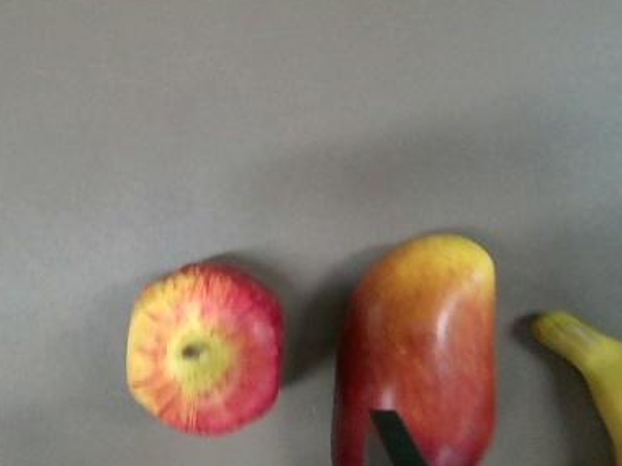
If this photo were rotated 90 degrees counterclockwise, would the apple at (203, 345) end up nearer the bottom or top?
bottom
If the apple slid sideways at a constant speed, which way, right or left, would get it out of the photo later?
right
